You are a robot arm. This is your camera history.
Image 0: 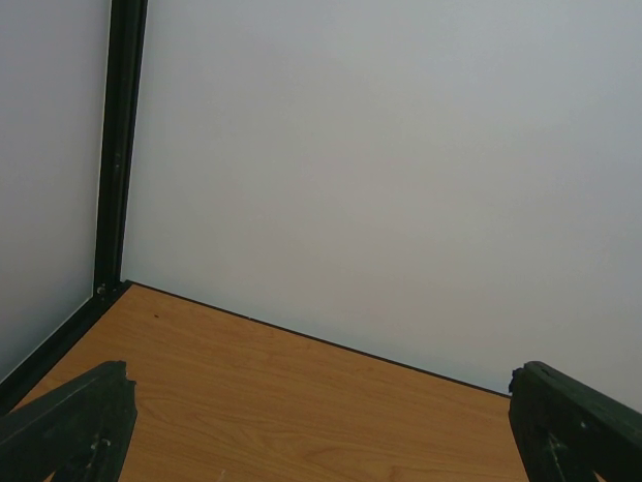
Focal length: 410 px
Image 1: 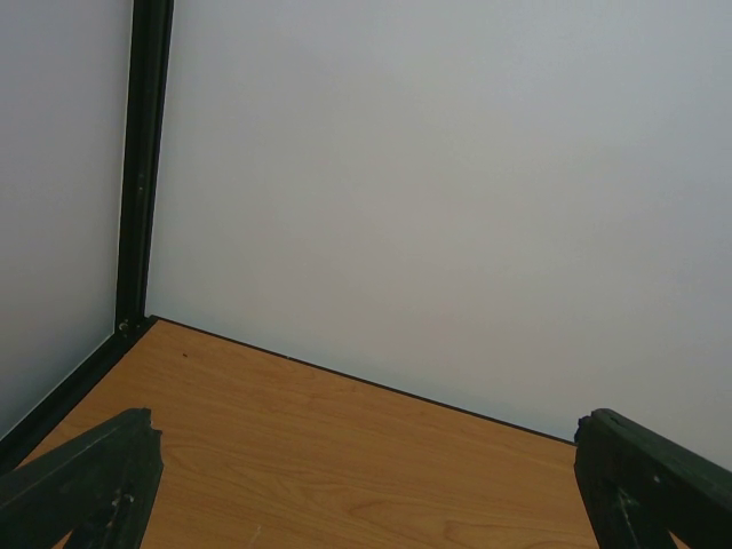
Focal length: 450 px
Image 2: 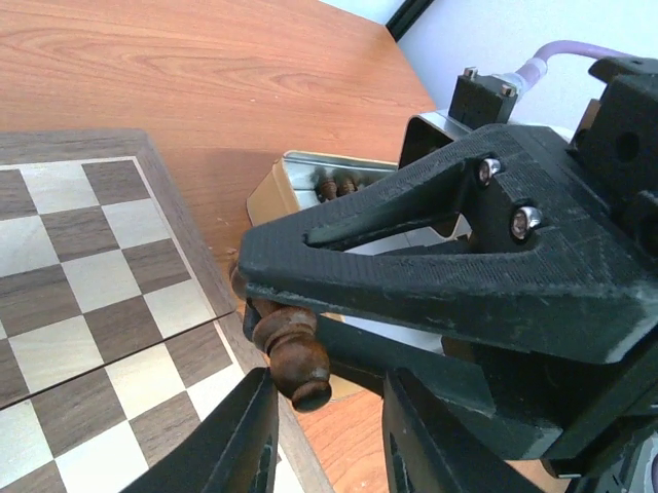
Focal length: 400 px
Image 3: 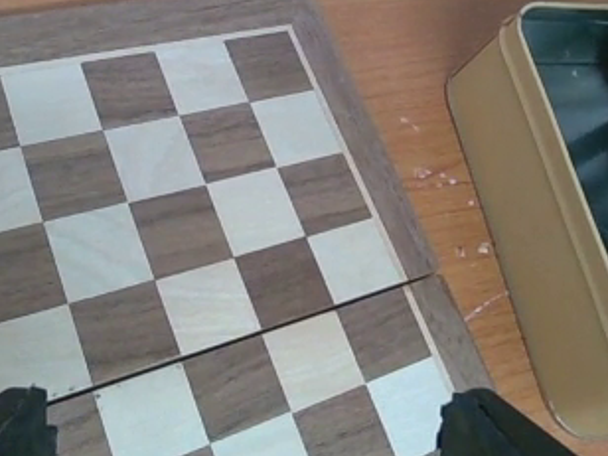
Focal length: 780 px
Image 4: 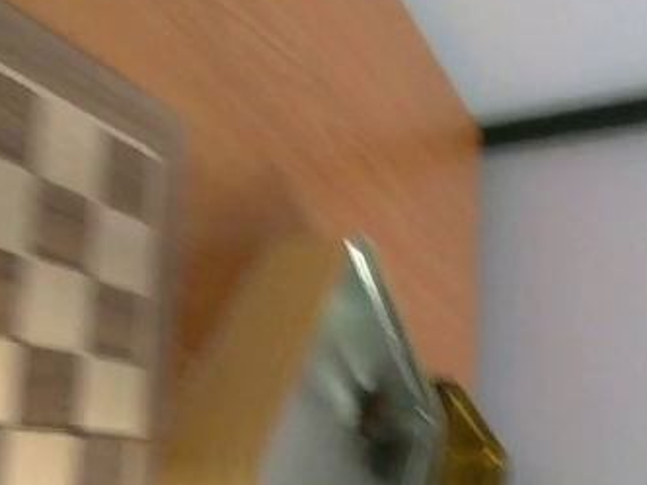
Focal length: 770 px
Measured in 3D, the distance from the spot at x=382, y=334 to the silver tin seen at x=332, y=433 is 74 mm.
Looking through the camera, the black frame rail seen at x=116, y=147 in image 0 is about 549 mm away.
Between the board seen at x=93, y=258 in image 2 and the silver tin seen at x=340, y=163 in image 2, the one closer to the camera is the board.
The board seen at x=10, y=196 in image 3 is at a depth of 257 mm.
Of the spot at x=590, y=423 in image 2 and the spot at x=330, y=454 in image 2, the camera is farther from the spot at x=330, y=454 in image 2.
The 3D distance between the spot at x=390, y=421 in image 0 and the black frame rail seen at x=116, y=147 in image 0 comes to 530 mm.
